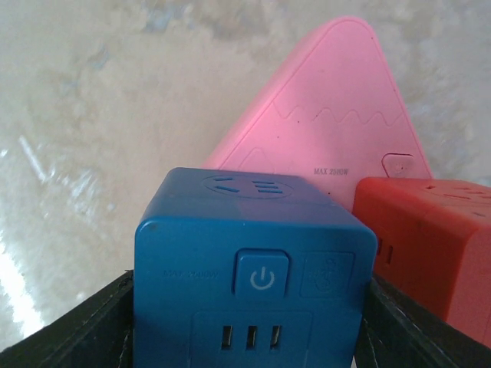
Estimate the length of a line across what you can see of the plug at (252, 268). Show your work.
True size ≈ 5.8 cm
Edge pixels: (134, 267), (371, 270)
Apparent size = √((371 - 134)² + (270 - 267)²) = 237 px
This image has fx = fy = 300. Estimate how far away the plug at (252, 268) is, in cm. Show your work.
Distance from the camera = focal length · true size / apparent size = 300 · 5.8 / 237 = 7.3 cm
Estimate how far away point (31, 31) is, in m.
0.162
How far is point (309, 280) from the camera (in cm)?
7.4
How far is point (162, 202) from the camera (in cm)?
7.7
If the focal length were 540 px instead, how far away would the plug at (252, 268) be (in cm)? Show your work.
Distance from the camera = focal length · true size / apparent size = 540 · 5.8 / 237 = 13.2 cm
